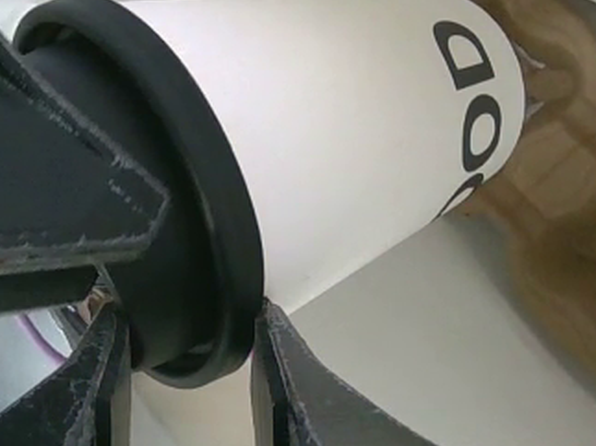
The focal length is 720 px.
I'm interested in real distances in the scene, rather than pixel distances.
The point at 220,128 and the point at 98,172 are 2.4cm apart.
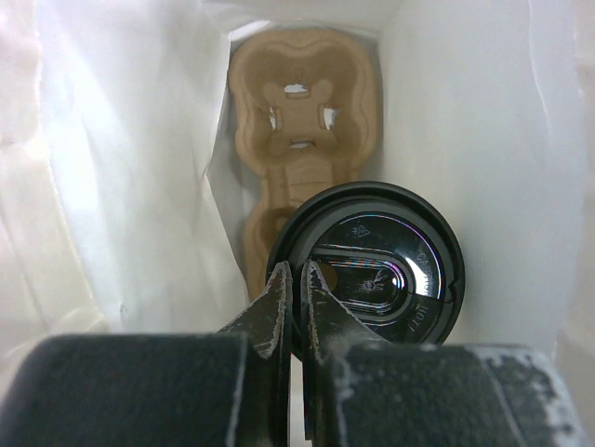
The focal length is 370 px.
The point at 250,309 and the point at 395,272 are 7.9cm apart.
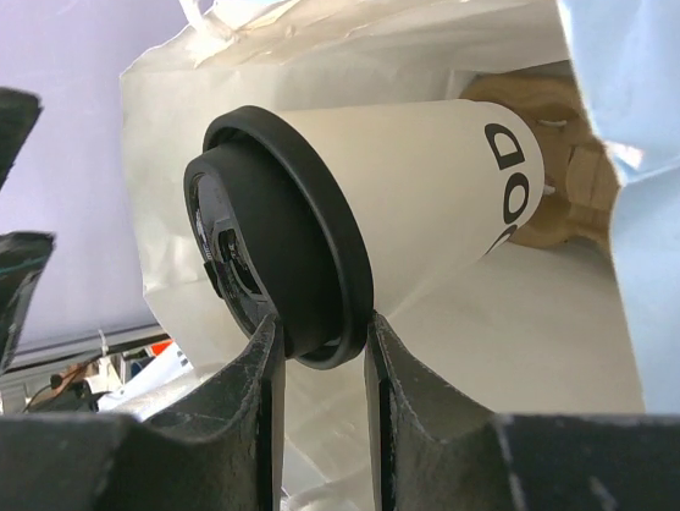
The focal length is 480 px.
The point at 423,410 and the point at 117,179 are 63.2cm apart.
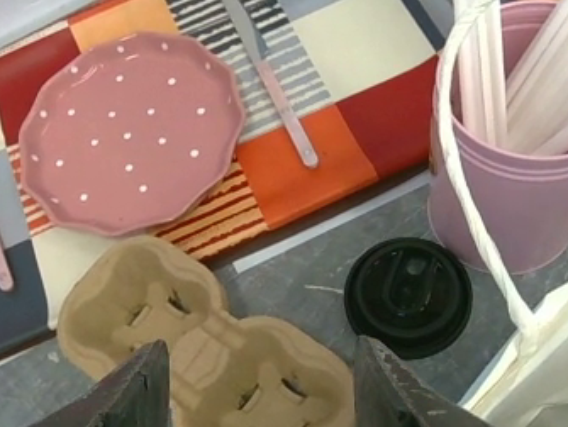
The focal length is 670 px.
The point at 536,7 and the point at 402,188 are 17.1cm apart.
